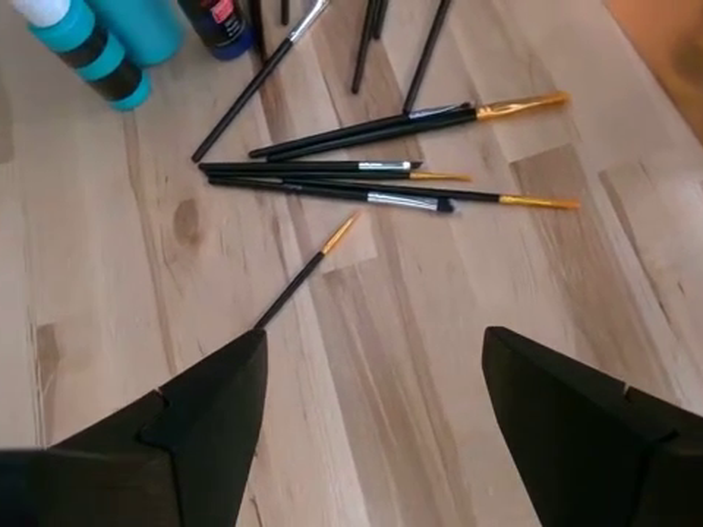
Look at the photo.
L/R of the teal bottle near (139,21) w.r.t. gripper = left
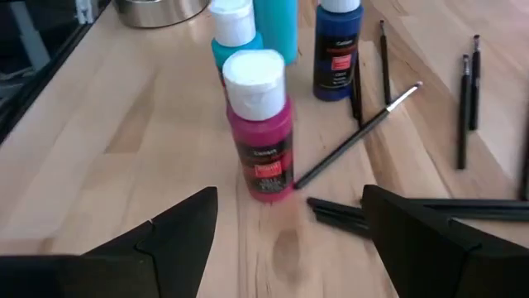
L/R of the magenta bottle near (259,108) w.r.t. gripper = left
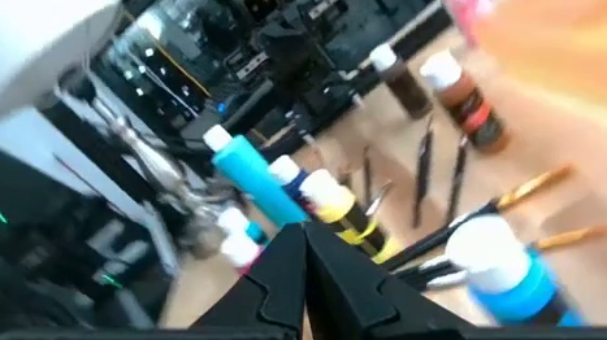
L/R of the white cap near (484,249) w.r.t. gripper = right
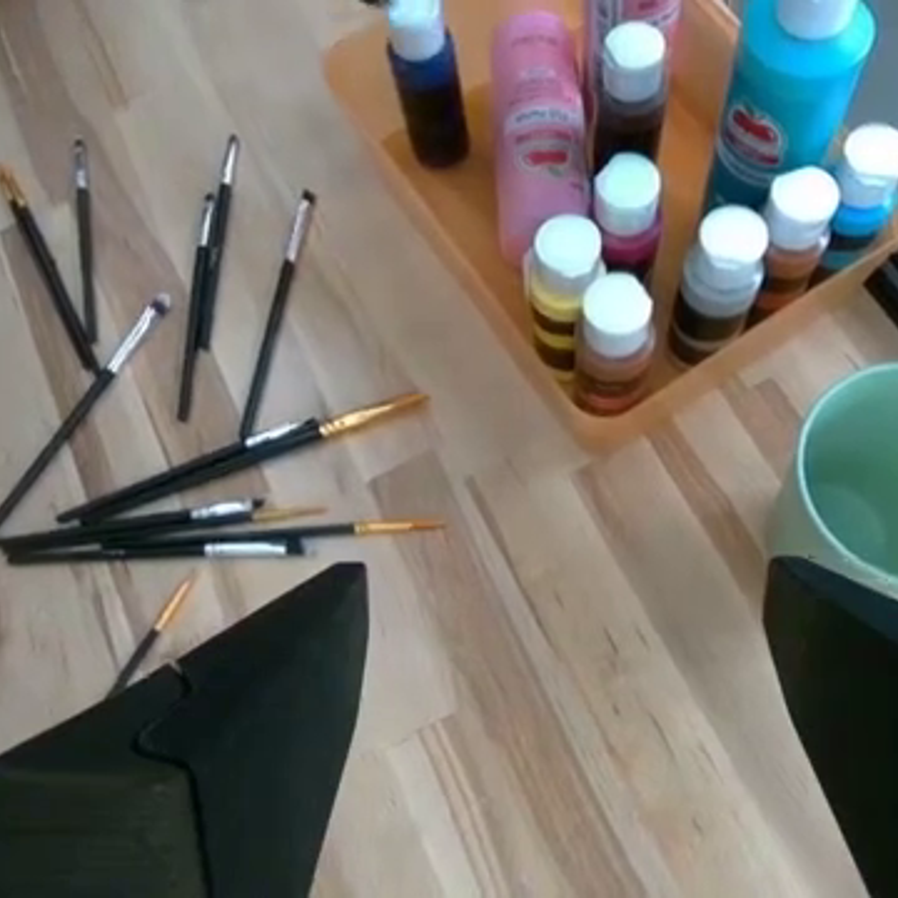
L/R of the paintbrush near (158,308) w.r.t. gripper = left
